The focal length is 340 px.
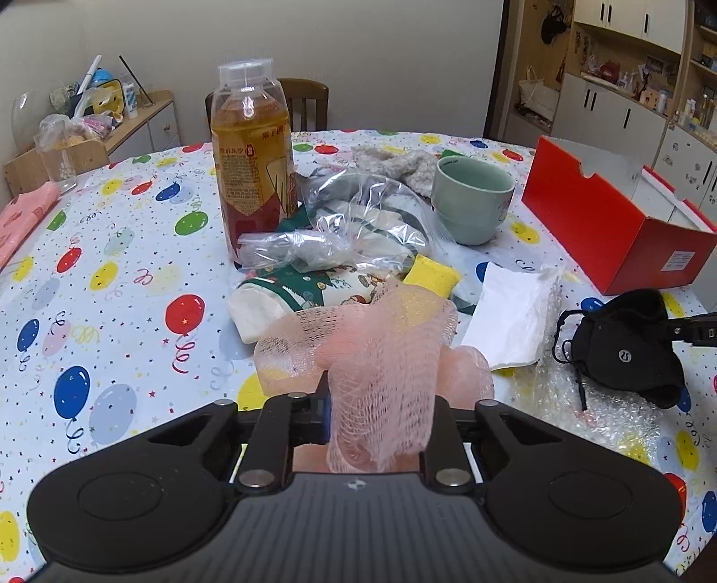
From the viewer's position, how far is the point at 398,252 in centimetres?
28.8

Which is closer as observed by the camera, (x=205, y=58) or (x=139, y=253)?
(x=139, y=253)

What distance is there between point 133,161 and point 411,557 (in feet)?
2.336

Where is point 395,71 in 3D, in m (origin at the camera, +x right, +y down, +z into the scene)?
(0.149, -0.841, 1.036)

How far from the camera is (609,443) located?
0.590ft

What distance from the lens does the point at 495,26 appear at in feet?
2.998

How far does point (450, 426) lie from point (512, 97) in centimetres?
327.0

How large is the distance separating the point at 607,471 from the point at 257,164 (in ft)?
0.848

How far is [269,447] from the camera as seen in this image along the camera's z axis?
0.219ft

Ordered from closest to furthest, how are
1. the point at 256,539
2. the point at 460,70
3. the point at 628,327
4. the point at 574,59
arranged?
the point at 256,539
the point at 628,327
the point at 460,70
the point at 574,59

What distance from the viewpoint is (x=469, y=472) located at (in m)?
0.058

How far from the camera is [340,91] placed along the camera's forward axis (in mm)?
1062

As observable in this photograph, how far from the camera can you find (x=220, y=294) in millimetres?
275

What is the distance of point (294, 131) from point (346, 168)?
93.7cm

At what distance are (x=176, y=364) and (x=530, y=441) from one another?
0.234 meters

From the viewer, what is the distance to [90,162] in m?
0.502

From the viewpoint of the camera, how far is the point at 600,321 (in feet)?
0.774

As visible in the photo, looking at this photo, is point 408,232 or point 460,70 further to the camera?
point 460,70

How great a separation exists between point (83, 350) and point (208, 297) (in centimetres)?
13.2

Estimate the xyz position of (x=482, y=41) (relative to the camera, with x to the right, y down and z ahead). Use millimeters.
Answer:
(506, -1014, 966)

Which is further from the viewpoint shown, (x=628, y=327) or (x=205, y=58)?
(x=205, y=58)

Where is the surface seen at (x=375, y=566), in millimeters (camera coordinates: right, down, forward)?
(3, 38, 36)

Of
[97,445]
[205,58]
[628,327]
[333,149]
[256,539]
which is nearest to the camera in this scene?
[256,539]
